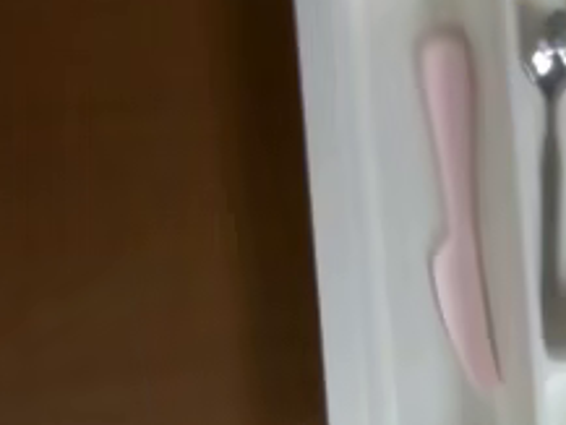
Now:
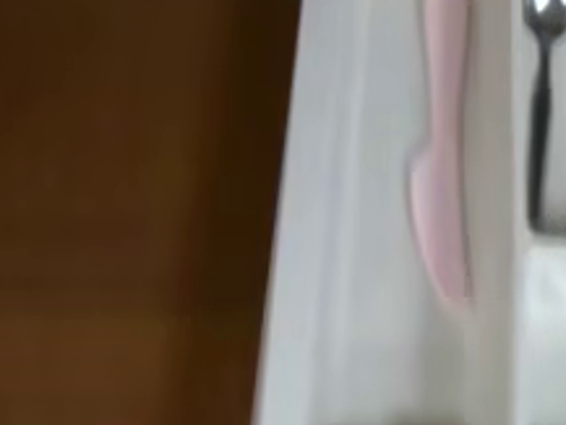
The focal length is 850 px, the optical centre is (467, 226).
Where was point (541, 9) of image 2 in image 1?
[543, 71]
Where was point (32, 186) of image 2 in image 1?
[95, 332]
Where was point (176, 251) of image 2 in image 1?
[235, 372]
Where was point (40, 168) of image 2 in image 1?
[97, 313]
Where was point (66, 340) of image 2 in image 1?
out of view
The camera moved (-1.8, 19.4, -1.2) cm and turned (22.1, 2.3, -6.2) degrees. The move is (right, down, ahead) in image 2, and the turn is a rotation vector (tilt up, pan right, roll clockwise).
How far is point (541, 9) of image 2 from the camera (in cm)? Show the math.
Match in image 1: (543, 71)
Lens distortion: small
Without the rotation = (543, 71) rotated by (-22.1, -2.3, 6.2) degrees = (507, 410)
Shift in y = 410 - 9 = 401 px
Pixels from centre = 410 - 226 = 184 px
Depth = (focal length * move down - pixels from centre * move ahead) / shift = (850 * 19.4 - 184 * (-1.2)) / 401 = (16490 - (-220.8)) / 401 = 16710.8 / 401 = 41.7 cm
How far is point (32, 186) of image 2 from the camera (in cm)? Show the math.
Match in image 1: (95, 332)
Lens distortion: small
Without the rotation = (95, 332) rotated by (-22.1, -2.3, 6.2) degrees = (-28, 654)
Shift in y = 654 - 186 = 468 px
Pixels from centre = 654 - 226 = 428 px
Depth = (focal length * move down - pixels from centre * move ahead) / shift = (850 * 19.4 - 428 * (-1.2)) / 468 = (16490 - (-513.6)) / 468 = 17003.6 / 468 = 36.3 cm
